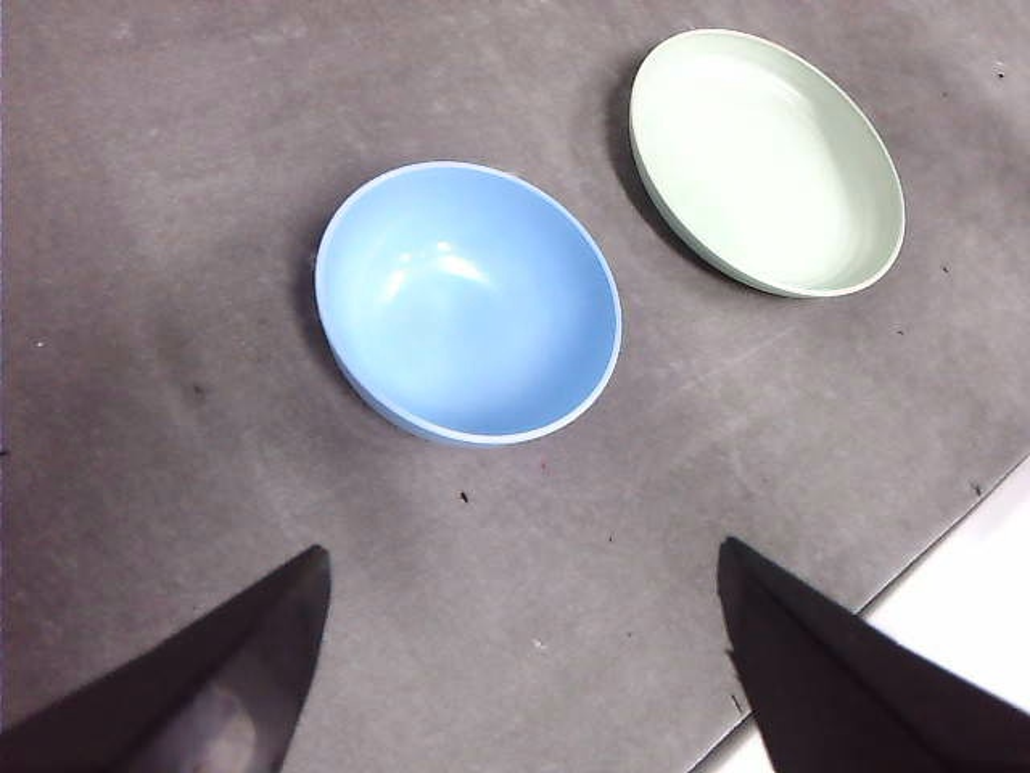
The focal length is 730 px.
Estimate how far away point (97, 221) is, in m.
0.329
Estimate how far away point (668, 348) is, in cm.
41.1
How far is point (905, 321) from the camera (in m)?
0.486
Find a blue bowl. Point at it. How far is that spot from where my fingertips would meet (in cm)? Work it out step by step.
Where the fingertips would meet: pixel (533, 563), depth: about 12.3 cm
Blue bowl: pixel (467, 293), depth: about 36.8 cm
Ahead = object depth - fingertip depth = 36.8 - 12.3 = 24.5 cm
Right of the fingertips: about -3.1 cm
Down from the fingertips: about -7.7 cm
Total distance = sqrt(ahead^2 + right^2 + down^2) = sqrt(24.5^2 + (-3.1)^2 + (-7.7)^2) = 25.9 cm
